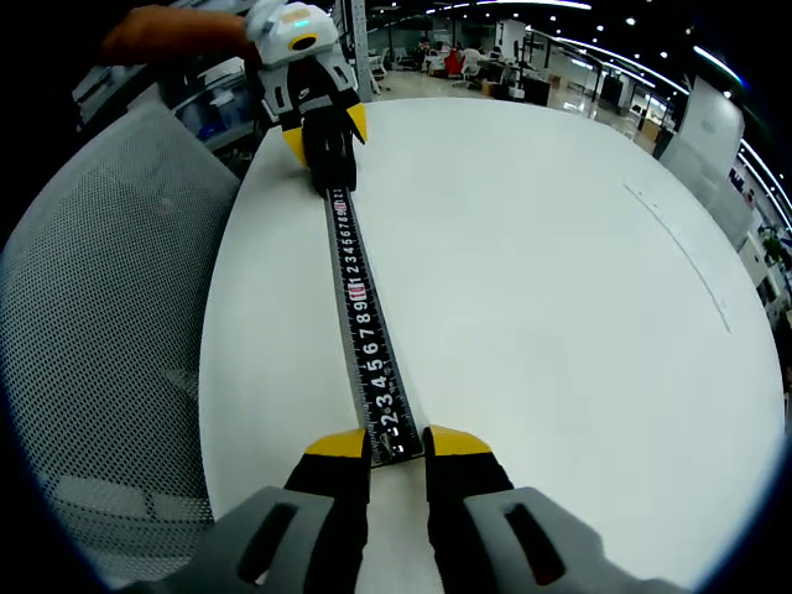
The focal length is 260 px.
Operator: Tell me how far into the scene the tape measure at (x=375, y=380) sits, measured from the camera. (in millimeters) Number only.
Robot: 130
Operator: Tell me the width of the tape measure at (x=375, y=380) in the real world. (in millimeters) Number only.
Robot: 26
